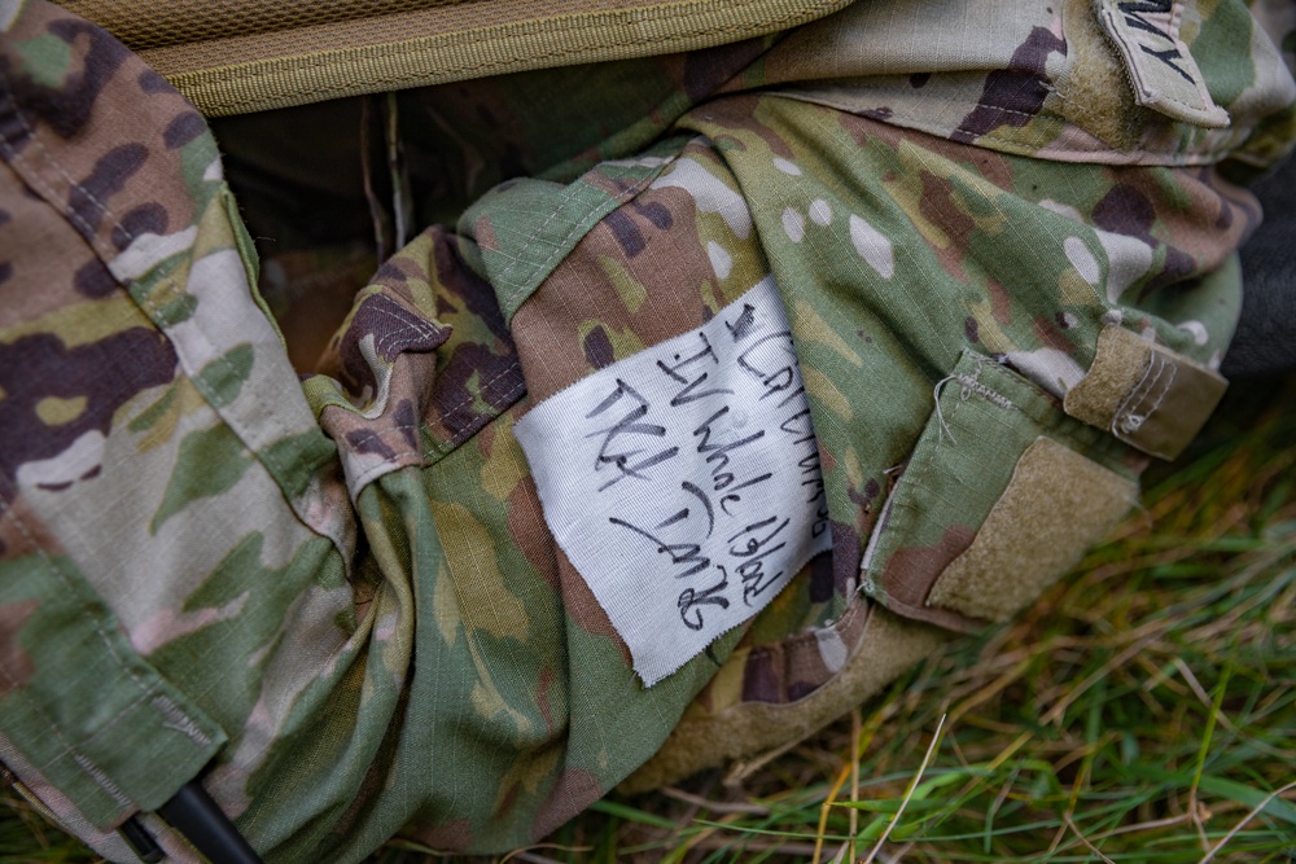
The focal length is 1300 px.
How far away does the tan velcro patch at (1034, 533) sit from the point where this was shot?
roughly 0.432 meters
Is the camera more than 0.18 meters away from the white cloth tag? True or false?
true
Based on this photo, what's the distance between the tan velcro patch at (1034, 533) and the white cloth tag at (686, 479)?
roughly 0.127 meters
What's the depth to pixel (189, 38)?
roughly 0.392 meters
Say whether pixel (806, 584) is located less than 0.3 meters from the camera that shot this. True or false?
false
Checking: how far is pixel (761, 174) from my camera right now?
roughly 0.398 meters
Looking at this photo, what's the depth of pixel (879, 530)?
roughly 0.409 meters
